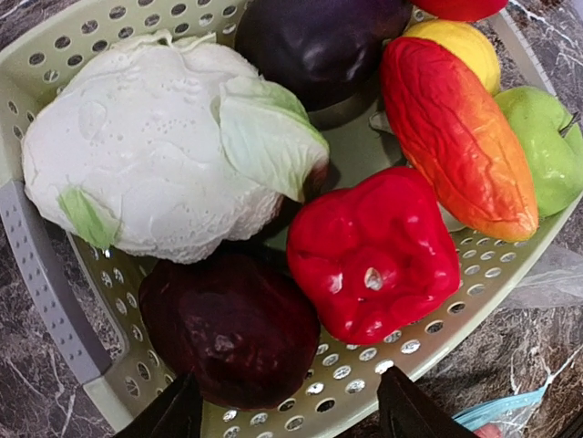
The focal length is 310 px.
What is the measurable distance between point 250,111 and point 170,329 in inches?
3.42

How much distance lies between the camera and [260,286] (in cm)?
11.9

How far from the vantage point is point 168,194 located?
0.103m

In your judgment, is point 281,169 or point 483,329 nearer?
point 281,169

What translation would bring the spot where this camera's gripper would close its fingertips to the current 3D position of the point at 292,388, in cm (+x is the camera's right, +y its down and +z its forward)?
(0.1, 1.3, 2.1)

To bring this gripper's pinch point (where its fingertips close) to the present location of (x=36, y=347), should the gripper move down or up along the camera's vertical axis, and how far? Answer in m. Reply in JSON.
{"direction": "down", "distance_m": 0.031}

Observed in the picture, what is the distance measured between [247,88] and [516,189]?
0.389ft

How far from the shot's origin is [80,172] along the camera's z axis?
93 millimetres

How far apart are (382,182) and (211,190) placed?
63mm

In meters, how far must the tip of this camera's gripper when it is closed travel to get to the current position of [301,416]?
0.030

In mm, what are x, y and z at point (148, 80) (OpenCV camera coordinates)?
(-51, -52, 102)

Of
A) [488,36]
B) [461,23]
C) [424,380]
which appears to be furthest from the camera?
[488,36]

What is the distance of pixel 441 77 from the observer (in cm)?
11.4

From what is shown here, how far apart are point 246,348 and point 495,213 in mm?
113

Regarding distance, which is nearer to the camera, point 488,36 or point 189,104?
point 189,104

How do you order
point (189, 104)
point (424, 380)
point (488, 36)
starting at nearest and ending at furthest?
1. point (189, 104)
2. point (424, 380)
3. point (488, 36)

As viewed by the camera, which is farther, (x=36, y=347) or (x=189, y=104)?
(x=36, y=347)

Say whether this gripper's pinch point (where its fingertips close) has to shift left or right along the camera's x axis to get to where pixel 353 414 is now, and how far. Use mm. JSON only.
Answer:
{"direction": "right", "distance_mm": 24}

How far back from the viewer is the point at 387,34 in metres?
0.137

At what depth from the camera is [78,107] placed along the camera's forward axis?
0.311 feet

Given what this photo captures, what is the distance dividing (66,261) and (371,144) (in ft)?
0.698

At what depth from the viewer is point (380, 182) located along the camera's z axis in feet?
0.377

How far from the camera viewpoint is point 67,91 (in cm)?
9.7

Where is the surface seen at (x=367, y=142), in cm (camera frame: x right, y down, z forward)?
(5.6, -5.2, 20.1)

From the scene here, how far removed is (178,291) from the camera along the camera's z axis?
112 millimetres

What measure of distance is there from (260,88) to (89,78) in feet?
0.230

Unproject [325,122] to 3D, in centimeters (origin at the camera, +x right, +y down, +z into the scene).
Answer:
(2.7, -6.3, 19.6)
